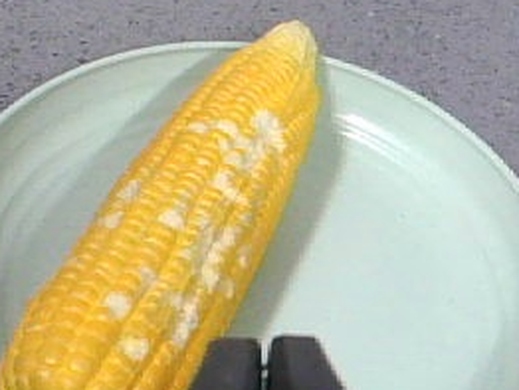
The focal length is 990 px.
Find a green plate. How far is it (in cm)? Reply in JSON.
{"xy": [415, 254], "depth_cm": 32.3}
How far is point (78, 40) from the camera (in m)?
0.387
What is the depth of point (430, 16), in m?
0.433
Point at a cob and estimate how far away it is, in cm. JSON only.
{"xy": [102, 359], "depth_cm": 24.6}
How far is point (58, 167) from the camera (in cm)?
32.6
